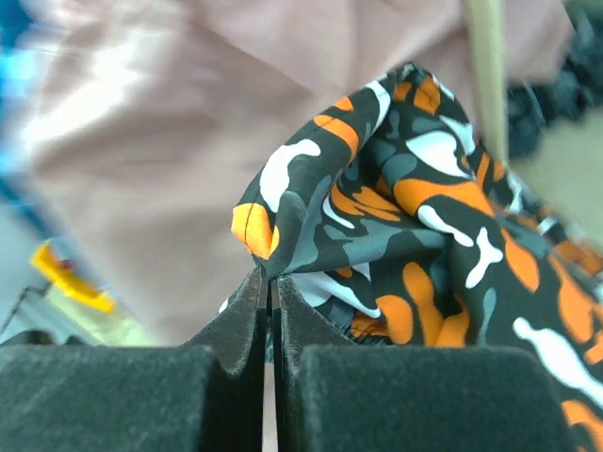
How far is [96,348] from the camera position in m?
0.033

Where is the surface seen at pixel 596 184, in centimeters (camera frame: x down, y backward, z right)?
(-4.0, -40.4, 27.9)

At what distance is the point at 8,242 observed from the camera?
2.340 feet

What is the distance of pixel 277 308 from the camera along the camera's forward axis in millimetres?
103

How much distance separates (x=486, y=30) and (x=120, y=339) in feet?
1.940

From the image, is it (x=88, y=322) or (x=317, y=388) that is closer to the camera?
(x=317, y=388)

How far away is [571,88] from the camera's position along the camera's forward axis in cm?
39.6

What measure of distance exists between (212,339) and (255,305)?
0.074 feet

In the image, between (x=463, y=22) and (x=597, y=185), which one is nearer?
(x=463, y=22)

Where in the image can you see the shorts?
[432, 235]

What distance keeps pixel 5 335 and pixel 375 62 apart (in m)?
0.840

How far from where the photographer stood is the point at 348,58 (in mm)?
229

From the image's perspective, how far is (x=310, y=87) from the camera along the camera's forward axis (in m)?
0.227

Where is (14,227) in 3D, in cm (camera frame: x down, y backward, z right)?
(0.2, -71.5, -52.9)

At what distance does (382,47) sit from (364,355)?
232 millimetres

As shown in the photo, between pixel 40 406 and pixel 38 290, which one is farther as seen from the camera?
pixel 38 290

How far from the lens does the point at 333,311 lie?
161 mm

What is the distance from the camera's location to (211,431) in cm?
3.7
